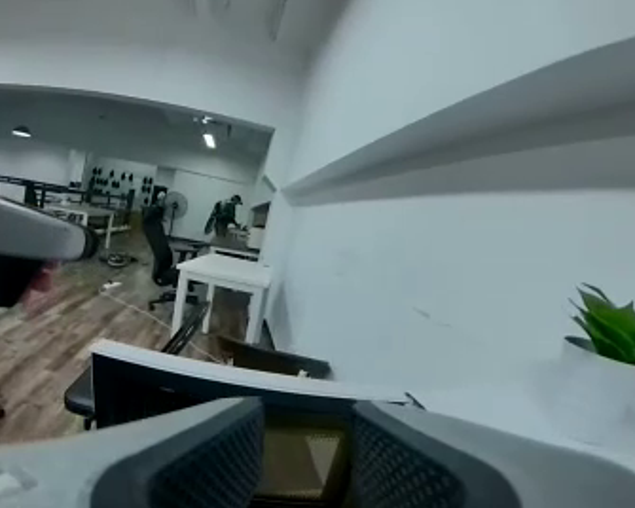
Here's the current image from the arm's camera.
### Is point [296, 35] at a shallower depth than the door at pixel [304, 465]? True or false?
false

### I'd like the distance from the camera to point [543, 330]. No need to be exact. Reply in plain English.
Roughly 45 cm.

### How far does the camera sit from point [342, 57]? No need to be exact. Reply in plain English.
About 153 cm.

